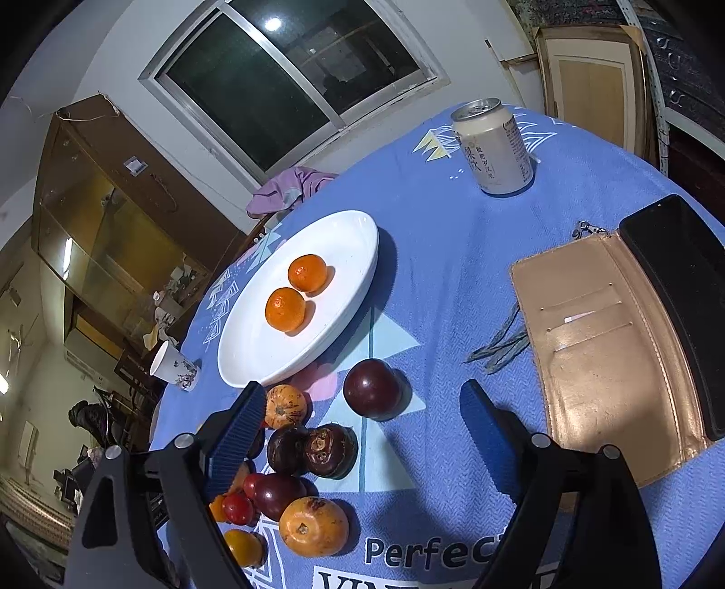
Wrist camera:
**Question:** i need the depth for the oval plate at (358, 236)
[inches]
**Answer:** 12.7 inches

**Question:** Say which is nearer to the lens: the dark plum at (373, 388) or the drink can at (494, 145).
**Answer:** the dark plum

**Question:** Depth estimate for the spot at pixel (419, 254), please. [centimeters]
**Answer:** 26.6 centimeters

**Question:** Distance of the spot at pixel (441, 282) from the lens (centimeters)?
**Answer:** 22.6 centimeters

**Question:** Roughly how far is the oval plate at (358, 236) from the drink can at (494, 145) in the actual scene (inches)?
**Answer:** 7.3 inches

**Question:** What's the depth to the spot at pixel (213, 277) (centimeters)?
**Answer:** 117.2 centimeters

